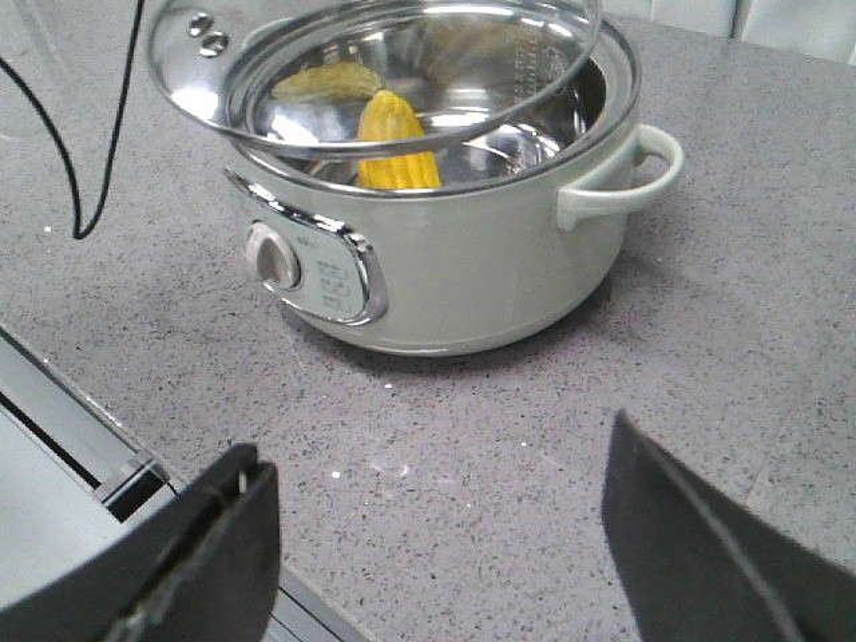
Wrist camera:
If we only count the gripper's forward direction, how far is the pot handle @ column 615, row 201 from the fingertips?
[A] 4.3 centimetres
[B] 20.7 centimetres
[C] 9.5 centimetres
B
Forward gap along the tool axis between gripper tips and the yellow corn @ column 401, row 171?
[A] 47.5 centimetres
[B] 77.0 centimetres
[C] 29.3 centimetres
C
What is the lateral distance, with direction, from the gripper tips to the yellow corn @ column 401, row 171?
1.8 centimetres to the left.
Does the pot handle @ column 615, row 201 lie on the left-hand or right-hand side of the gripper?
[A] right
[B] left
A
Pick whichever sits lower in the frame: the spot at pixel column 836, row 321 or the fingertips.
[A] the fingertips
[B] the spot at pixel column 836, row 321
A
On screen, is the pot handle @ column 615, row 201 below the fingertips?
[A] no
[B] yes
A
